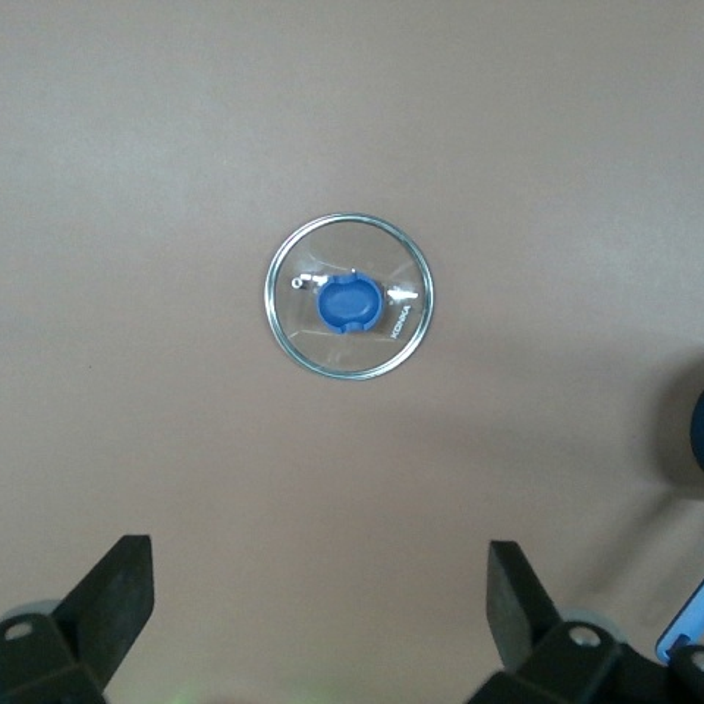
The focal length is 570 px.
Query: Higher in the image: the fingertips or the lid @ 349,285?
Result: The lid @ 349,285.
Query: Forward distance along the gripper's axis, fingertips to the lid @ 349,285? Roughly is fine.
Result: Approx. 38 centimetres.
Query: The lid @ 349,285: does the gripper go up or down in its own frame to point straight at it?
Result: Up.
